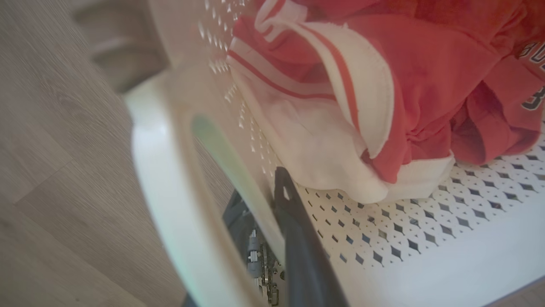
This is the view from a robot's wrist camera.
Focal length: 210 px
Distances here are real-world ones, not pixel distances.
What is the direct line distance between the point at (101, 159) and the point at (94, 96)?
118 millimeters
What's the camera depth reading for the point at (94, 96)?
344 millimeters
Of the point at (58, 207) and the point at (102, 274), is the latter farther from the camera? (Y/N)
Y
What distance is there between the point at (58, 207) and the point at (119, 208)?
126 millimeters
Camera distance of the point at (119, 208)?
419 millimeters
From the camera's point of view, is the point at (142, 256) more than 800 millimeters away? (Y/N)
N
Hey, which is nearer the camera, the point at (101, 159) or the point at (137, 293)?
the point at (101, 159)
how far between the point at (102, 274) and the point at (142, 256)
121 millimeters
